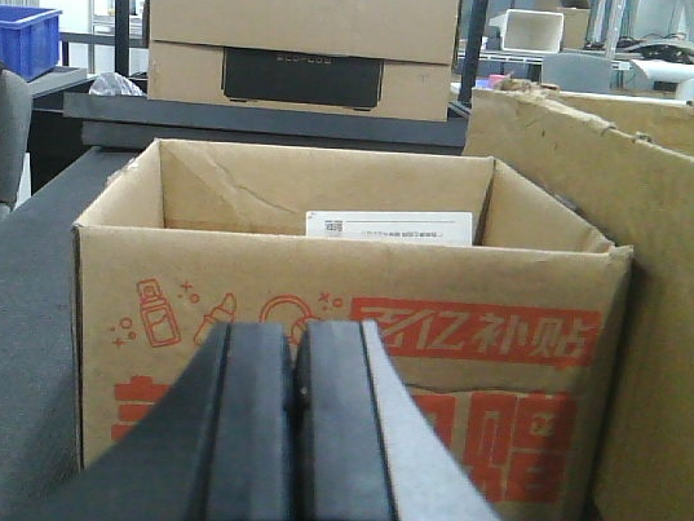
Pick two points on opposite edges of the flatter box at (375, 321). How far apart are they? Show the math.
Actual size ≈ 20.1 cm
Endpoints: (77, 280), (613, 354)
Size in the image = sqrt((613 - 77)^2 + (354 - 280)^2) = 541 px
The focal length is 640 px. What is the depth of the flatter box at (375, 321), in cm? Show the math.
Depth = focal length * actual size / size in the image = 640 * 20.1 / 541 = 23.8 cm
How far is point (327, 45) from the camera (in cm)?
95.0
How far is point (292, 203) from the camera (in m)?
0.375
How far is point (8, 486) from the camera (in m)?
0.310
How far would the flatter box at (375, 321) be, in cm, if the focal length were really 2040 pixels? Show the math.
Depth = focal length * actual size / size in the image = 2040 * 20.1 / 541 = 75.8 cm
